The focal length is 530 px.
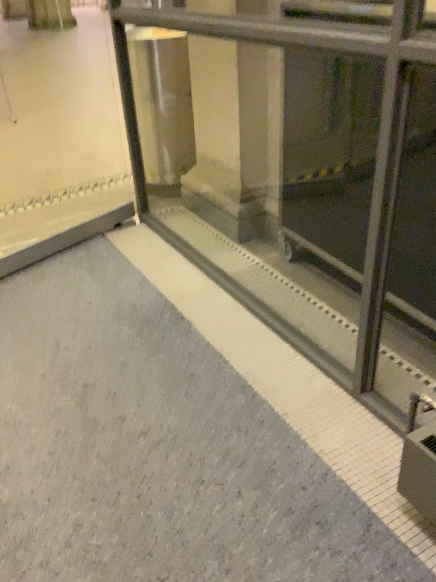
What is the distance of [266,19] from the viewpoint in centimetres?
228

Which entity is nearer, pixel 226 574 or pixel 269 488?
pixel 226 574

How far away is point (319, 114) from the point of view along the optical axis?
2.27 metres

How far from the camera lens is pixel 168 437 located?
1737mm

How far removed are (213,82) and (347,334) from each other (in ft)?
5.37

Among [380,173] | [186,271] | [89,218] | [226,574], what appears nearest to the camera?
[226,574]

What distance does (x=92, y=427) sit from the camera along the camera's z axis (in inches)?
70.7

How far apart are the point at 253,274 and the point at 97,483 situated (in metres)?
1.31

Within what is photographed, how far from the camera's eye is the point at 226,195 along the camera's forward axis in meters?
3.08

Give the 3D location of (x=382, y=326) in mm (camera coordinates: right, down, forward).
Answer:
(693, 151, 2241)

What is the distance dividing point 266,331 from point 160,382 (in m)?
0.50

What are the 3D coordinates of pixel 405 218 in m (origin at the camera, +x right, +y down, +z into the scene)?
(0.66, -0.26, 1.89)

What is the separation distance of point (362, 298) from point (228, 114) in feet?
5.12

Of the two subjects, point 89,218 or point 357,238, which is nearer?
point 357,238

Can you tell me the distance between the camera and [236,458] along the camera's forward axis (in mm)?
1651

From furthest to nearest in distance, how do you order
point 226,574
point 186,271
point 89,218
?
1. point 89,218
2. point 186,271
3. point 226,574

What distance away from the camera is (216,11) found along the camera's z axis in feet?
9.00

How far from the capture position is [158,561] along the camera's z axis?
1.39m

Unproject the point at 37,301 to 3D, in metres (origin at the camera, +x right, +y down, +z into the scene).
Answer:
(-0.85, 0.05, 2.51)

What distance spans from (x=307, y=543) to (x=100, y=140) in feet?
13.5

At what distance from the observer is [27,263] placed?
2.82 meters

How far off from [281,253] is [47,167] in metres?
2.27

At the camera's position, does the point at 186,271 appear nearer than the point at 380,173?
No
